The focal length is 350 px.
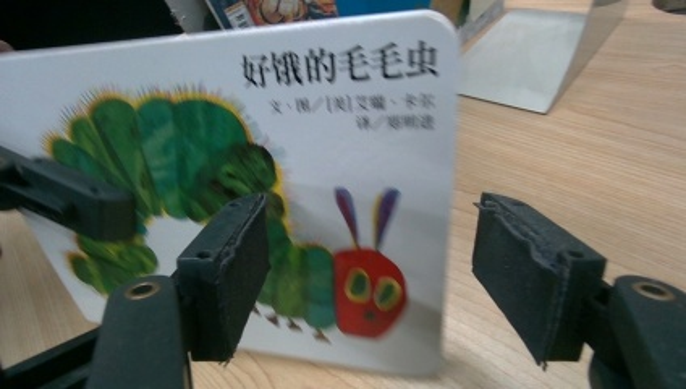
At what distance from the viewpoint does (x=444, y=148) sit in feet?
0.318

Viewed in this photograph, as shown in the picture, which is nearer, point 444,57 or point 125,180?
point 444,57

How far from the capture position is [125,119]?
0.401 ft

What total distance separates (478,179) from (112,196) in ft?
0.580

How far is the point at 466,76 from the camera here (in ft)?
0.866

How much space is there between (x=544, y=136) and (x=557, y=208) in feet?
0.177

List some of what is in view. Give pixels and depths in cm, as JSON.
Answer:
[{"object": "cover", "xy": [245, 146], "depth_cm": 11.3}]

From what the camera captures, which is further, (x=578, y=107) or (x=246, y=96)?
(x=578, y=107)

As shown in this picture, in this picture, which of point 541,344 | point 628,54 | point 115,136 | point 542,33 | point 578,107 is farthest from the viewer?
point 542,33

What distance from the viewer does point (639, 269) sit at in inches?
5.70

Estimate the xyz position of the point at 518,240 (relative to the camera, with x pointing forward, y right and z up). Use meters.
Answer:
(0.074, 0.037, -0.010)

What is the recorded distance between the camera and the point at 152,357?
0.048 m

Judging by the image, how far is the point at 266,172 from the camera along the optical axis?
0.115 metres

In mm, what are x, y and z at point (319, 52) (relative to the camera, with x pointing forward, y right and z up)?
(94, -6, 38)

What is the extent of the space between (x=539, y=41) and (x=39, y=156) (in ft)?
1.055

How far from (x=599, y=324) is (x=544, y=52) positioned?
0.258m

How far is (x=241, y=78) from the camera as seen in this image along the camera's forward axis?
0.104 meters

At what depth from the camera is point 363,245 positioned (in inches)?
4.62
